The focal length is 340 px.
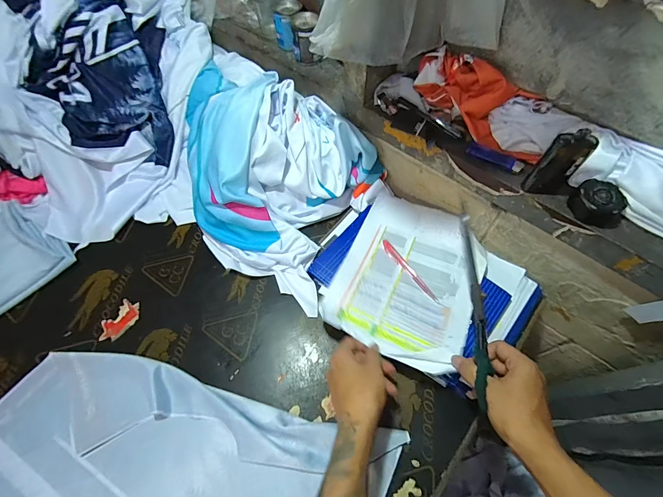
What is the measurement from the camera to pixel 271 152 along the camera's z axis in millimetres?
575

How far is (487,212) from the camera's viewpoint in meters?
0.542

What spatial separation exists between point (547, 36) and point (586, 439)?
731 mm

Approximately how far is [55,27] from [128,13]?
12.2 cm

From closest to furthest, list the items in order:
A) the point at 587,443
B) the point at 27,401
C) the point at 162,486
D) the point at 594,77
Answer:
the point at 594,77, the point at 162,486, the point at 27,401, the point at 587,443

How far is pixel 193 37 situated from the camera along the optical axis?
0.652 metres

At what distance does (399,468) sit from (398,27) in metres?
0.580

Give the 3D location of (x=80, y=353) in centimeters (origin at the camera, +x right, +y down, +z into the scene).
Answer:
(-39.0, 16.4, 52.5)

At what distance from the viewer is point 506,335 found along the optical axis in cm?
53.0

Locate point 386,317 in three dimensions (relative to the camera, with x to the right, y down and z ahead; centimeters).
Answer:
(8.3, 10.5, 51.2)

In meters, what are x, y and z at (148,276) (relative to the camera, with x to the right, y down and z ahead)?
(-0.326, 0.050, 0.600)

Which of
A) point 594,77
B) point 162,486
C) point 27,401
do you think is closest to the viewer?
point 594,77

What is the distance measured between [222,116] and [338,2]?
277 mm

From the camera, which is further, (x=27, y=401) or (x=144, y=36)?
(x=144, y=36)

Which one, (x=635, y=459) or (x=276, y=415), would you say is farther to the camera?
(x=635, y=459)

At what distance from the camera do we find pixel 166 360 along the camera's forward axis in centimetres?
51.8

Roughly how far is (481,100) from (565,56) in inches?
4.06

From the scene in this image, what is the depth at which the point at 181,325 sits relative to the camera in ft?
1.823

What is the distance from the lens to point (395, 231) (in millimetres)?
605

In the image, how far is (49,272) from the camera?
1.918ft

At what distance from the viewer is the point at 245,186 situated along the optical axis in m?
0.577

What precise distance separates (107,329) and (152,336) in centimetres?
7.7
